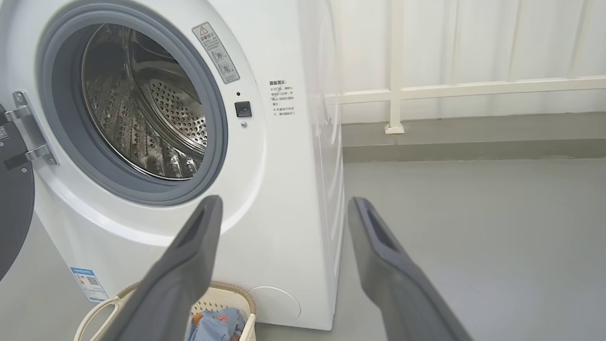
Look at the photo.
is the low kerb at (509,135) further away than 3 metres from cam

Nope

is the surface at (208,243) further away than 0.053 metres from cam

Yep

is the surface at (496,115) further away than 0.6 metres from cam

Yep

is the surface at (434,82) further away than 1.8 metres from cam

Nope

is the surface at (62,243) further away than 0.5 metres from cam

Yep

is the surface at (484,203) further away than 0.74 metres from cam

Yep

